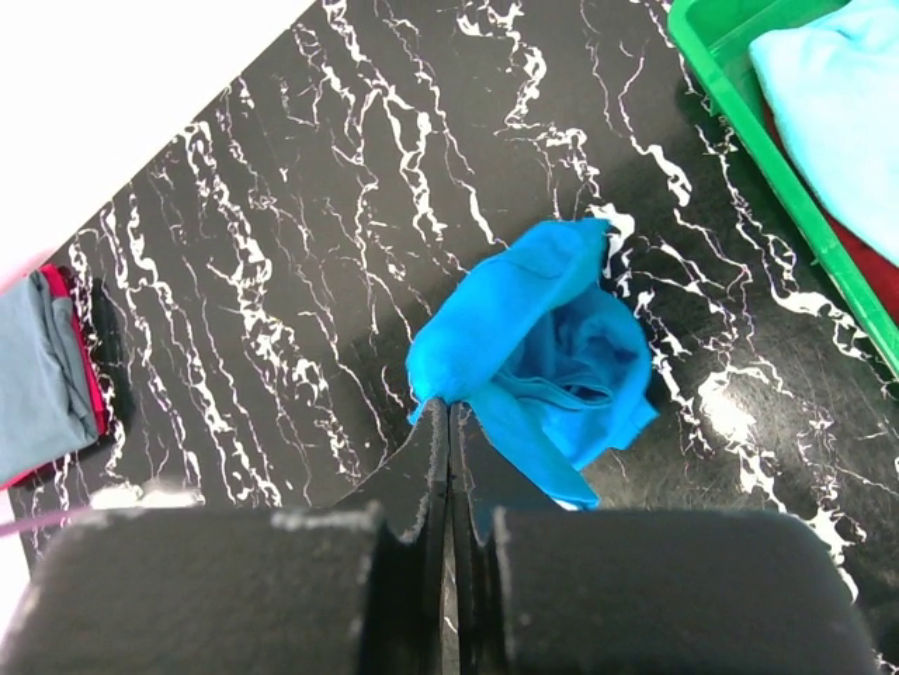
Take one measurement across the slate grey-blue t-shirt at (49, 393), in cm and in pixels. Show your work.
Real span ≈ 20.5 cm
Edges: (49, 290), (49, 461)
Span in pixels = 461 - 290 = 171 px
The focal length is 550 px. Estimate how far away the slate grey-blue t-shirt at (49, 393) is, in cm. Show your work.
Distance = focal length · real span / span in pixels = 550 · 20.5 / 171 = 65.9 cm
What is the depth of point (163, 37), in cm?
50.4
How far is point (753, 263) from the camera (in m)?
0.380
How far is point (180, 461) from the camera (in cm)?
60.6
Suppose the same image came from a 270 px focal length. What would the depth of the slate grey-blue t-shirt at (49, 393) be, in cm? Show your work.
Distance = focal length · real span / span in pixels = 270 · 20.5 / 171 = 32.4 cm
